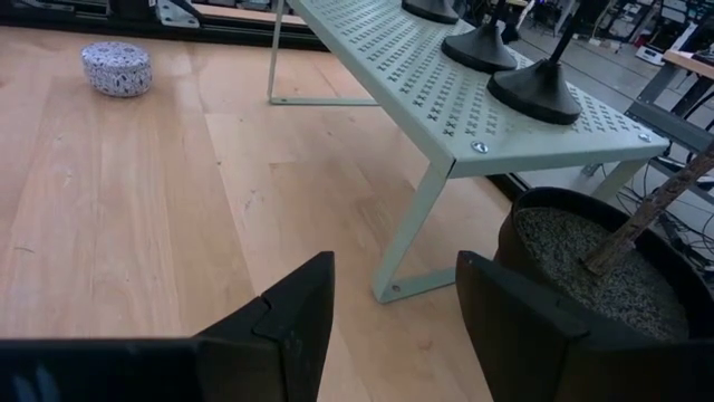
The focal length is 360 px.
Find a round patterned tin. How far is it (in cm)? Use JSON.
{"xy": [115, 60], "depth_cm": 36.1}
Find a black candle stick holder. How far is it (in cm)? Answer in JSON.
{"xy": [474, 48], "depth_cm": 29.9}
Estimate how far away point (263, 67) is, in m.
0.528
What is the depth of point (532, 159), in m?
0.201
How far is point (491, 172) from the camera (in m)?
0.194
